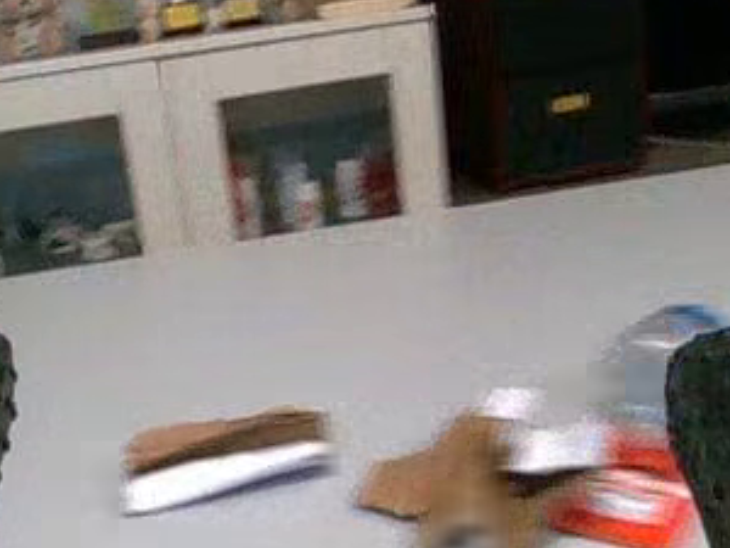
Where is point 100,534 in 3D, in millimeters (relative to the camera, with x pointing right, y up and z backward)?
(-117, -115, -425)

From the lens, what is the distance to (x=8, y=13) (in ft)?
4.34

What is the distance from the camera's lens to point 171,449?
45.7cm

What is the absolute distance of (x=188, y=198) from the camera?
1229 millimetres

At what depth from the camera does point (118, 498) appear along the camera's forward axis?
0.46 metres

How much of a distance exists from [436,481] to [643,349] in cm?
10.7

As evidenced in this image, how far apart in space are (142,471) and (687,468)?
1.249ft

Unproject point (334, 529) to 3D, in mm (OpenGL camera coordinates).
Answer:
(-13, -108, -414)

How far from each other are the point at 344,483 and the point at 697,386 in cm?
36.1

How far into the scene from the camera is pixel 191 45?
1180 mm

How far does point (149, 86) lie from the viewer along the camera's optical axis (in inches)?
46.32

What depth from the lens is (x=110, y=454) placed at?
0.50 metres

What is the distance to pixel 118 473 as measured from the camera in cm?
47.6

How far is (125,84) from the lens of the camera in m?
1.17

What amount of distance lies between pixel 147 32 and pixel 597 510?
1146 mm

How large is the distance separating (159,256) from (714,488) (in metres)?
0.81

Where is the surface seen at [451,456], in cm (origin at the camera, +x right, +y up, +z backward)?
(3.6, -7.8, -42.4)
